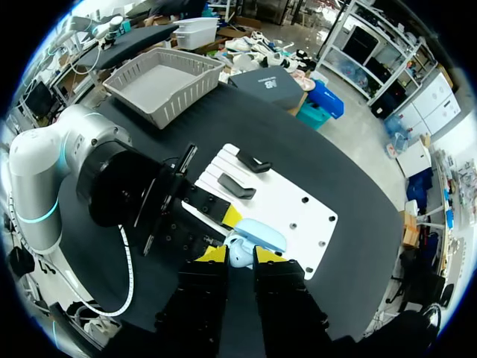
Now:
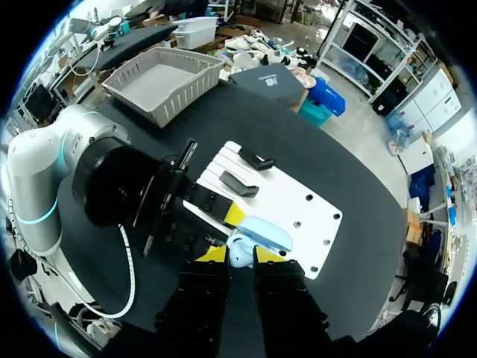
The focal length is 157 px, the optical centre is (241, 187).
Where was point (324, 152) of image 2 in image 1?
[321, 155]
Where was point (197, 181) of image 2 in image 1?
[196, 183]
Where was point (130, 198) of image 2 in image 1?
[132, 199]
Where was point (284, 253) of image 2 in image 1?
[280, 254]
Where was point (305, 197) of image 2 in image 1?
[301, 199]
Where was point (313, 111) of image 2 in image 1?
[311, 113]
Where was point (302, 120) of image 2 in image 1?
[300, 123]
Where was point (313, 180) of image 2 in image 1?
[309, 183]
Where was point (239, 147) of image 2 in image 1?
[237, 149]
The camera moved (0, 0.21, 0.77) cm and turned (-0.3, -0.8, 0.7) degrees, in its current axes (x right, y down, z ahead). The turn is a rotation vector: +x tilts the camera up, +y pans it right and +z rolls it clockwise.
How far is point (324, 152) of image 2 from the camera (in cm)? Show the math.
Same point in image 1: (321, 155)
Lens distortion: too large to triangulate
Depth by eye ≈ 34.8 cm
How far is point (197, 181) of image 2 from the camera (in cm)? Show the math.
Same point in image 1: (196, 183)
Lens distortion: small
Corrected for the turn = (196, 183) rotated by (0.3, 0.8, -0.7) degrees = (198, 183)
Shift in y = 183 − 181 = 2 px, too small to triangulate
Depth by eye ≈ 28.2 cm
